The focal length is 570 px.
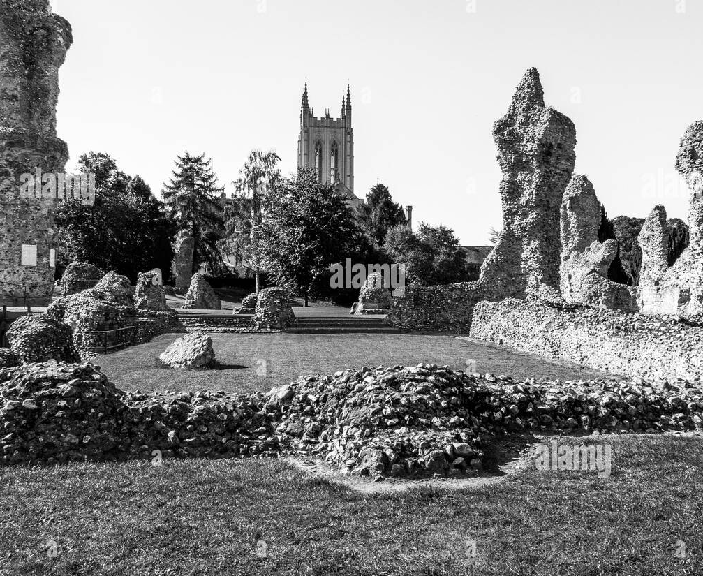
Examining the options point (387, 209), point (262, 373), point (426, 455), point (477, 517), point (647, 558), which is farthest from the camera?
point (387, 209)

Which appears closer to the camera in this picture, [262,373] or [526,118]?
[262,373]

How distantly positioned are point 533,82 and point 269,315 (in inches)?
680

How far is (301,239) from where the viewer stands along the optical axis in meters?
40.6

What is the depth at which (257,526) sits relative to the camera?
4.82 meters

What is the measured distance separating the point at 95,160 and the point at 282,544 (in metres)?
62.1

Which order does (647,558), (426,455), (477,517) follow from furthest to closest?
(426,455), (477,517), (647,558)

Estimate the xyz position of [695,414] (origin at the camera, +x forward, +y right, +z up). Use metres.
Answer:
(7.99, 4.94, -1.81)

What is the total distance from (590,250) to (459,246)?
2459 centimetres

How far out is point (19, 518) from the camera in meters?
5.08

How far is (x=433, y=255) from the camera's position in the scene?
4975 centimetres

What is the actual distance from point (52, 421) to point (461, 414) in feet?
16.6

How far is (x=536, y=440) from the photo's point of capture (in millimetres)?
7331

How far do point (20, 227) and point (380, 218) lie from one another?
4659 centimetres

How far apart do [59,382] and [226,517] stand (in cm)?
345

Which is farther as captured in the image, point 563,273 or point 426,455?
point 563,273

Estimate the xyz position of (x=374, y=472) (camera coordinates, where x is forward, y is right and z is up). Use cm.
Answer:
(610, 25, -200)

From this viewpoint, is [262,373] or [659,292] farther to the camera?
[659,292]

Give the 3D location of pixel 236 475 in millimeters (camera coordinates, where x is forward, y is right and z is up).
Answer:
(6199, -1258, -2048)

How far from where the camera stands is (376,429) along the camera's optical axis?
693 cm

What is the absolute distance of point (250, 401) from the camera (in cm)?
812

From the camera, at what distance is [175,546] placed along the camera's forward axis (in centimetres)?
446

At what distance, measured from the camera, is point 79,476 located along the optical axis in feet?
20.3
